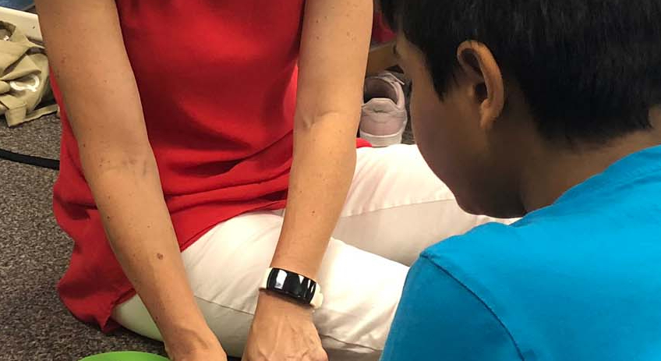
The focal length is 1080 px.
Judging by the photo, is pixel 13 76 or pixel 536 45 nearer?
pixel 536 45

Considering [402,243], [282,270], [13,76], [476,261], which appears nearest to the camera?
[476,261]

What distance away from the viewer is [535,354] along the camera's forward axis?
51cm

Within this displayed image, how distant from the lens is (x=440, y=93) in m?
0.65

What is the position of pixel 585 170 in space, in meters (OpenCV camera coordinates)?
(0.15, -0.01, 0.62)

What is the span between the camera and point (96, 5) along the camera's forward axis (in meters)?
1.11

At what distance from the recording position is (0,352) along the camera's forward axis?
1.26 m

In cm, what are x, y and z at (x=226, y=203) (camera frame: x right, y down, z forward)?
(-12, 3, 125)

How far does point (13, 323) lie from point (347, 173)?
46cm

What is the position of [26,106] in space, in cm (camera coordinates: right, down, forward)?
(-59, -14, 213)

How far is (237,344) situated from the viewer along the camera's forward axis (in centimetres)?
124

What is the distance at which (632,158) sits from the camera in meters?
0.58

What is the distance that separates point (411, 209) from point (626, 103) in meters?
0.74

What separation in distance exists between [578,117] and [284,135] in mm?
735

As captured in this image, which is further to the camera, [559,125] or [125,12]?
[125,12]

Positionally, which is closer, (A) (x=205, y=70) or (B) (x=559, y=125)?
(B) (x=559, y=125)

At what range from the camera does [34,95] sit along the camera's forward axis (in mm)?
2149

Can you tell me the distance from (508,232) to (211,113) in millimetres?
747

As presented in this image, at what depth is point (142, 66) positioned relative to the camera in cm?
120

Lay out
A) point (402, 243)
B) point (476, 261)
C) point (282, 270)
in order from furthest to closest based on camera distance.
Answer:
point (402, 243), point (282, 270), point (476, 261)

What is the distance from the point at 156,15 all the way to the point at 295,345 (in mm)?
388

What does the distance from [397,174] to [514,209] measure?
26.7 inches

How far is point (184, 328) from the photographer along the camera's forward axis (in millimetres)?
1060
